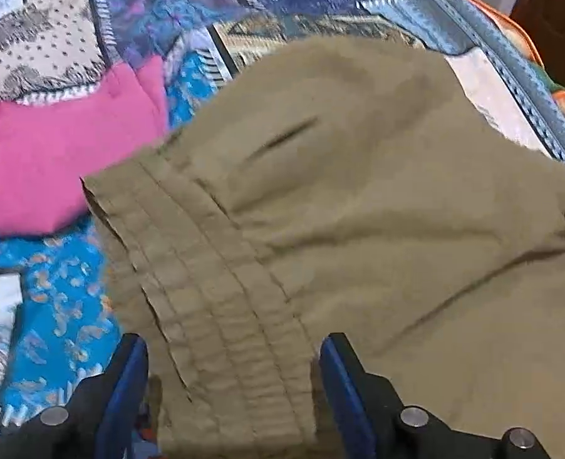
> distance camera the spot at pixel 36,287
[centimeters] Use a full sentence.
From the lens, the spot at pixel 36,287 is about 24.0 cm away.
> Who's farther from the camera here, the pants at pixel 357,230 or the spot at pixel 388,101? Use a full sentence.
Of the pair the pants at pixel 357,230 and the spot at pixel 388,101, the one farther out is the spot at pixel 388,101.
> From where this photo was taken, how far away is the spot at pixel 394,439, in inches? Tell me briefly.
The depth of the spot at pixel 394,439 is 2.8 in.
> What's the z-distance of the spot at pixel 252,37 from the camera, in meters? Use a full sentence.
Seen from the camera, the spot at pixel 252,37 lies at a depth of 0.307 m.
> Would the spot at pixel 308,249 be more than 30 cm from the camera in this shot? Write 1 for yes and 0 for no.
0
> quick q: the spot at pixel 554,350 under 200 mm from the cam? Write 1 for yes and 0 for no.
1
